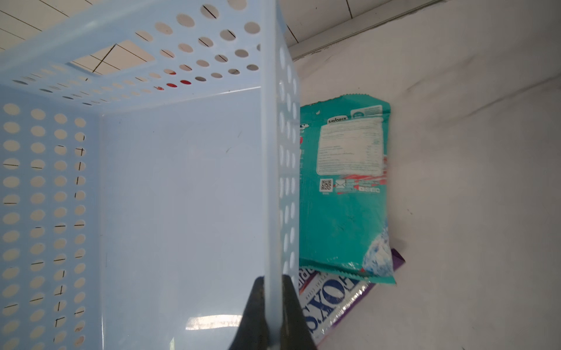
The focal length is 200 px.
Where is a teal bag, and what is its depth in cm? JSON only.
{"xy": [343, 127], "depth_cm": 21.4}
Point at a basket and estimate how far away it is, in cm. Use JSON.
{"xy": [150, 169], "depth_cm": 16.7}
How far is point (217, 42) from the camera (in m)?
0.104
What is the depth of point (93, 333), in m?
0.178
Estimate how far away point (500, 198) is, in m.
0.141
